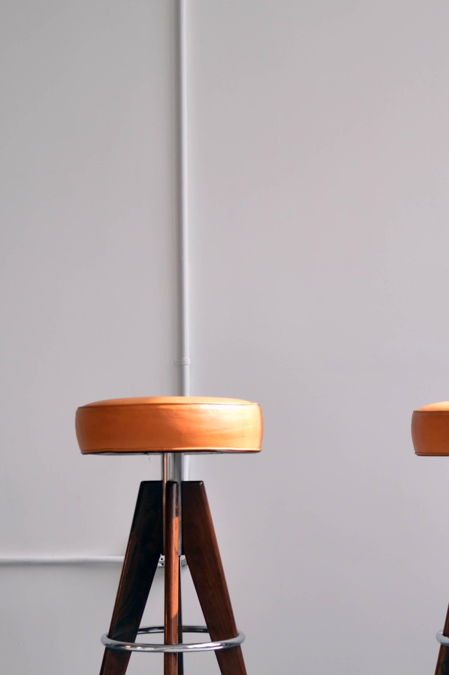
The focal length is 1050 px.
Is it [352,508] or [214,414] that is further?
[352,508]

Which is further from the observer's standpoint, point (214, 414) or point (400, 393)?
point (400, 393)

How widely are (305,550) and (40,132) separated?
1517 millimetres

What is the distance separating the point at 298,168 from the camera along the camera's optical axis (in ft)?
10.6

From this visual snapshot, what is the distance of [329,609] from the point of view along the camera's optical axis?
3091 millimetres

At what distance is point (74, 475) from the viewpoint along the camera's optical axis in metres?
3.24

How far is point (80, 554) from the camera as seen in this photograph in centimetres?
321

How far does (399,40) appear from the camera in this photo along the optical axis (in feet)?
10.6

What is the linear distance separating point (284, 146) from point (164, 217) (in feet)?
1.39

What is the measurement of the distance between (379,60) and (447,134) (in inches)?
11.9

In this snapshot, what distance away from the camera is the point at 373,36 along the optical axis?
3.25 metres

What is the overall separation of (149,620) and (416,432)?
4.18 ft

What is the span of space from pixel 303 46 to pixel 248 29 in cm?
17

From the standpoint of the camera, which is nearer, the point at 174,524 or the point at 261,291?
the point at 174,524

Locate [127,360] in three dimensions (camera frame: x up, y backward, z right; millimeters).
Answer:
(-76, -3254, -291)

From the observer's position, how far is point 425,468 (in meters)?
3.11

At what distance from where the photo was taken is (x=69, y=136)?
11.0 feet

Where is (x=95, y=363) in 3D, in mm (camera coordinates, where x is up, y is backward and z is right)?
(-85, -3267, -392)

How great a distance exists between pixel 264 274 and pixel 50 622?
1.25m

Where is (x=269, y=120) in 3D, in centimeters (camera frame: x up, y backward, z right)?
(65, -327, 14)

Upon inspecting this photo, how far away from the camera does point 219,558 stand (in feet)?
7.95
